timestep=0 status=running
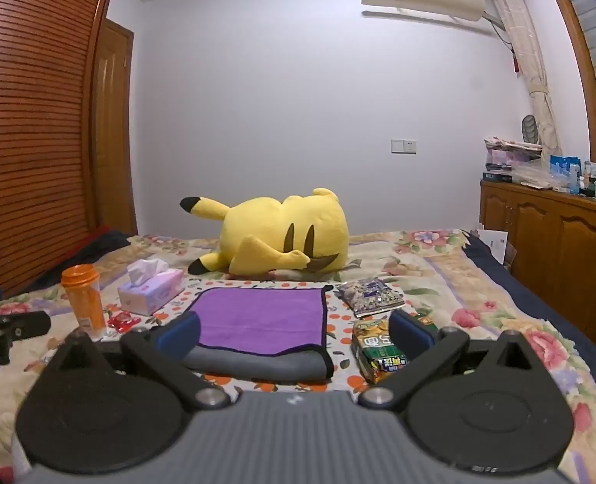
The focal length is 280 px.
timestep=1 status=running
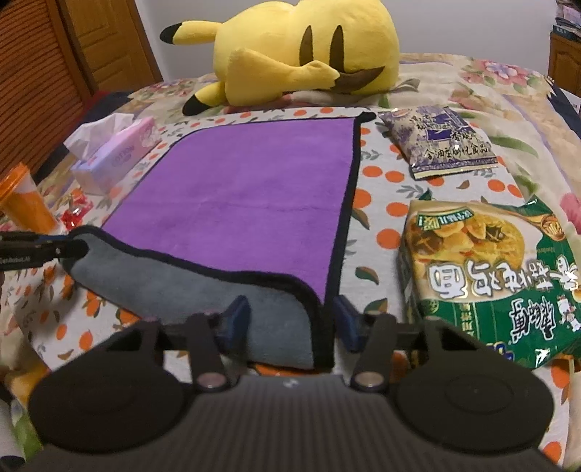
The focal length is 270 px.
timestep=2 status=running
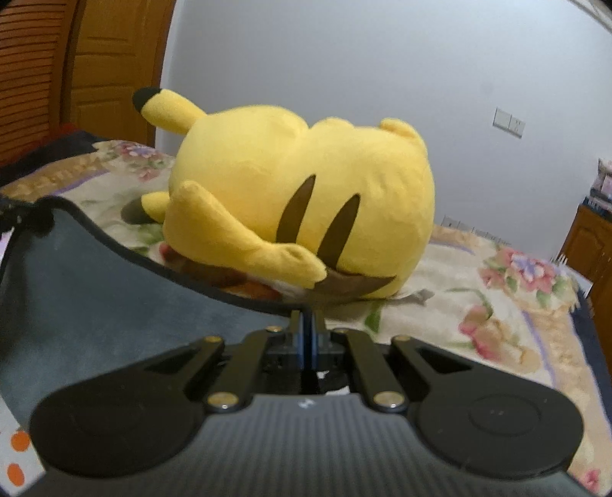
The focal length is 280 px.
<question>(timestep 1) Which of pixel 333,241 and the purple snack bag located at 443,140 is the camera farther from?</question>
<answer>The purple snack bag located at 443,140 is further.</answer>
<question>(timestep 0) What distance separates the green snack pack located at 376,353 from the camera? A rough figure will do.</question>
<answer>0.4 m from the camera.</answer>
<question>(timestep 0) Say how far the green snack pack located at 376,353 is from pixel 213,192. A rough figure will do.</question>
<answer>They're about 1.8 m apart.</answer>
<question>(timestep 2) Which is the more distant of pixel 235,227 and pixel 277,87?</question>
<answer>Looks like pixel 277,87.</answer>
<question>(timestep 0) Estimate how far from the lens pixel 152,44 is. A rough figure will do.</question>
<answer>Depth: 1.7 m.</answer>
